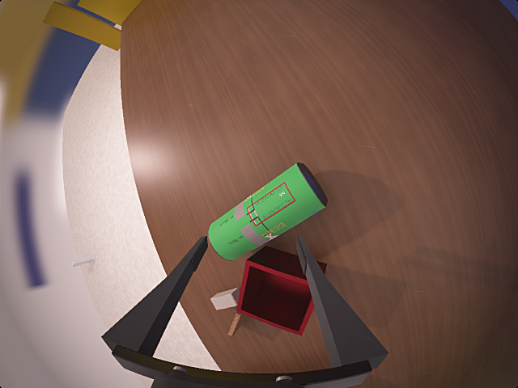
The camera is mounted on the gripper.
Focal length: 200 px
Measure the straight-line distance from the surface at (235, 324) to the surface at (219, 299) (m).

0.04

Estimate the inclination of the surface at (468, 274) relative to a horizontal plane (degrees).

0

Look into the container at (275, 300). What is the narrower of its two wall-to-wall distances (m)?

0.06

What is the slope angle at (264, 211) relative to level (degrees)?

3

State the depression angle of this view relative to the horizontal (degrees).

67

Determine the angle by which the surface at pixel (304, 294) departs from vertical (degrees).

90

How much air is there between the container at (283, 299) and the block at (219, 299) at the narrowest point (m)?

0.02

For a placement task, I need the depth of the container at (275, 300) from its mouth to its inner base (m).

0.05

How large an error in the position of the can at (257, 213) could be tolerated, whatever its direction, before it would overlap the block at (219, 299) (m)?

0.06

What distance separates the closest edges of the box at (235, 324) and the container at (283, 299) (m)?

0.03

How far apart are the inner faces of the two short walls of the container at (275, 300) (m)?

0.07

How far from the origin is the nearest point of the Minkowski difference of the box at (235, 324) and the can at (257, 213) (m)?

0.08

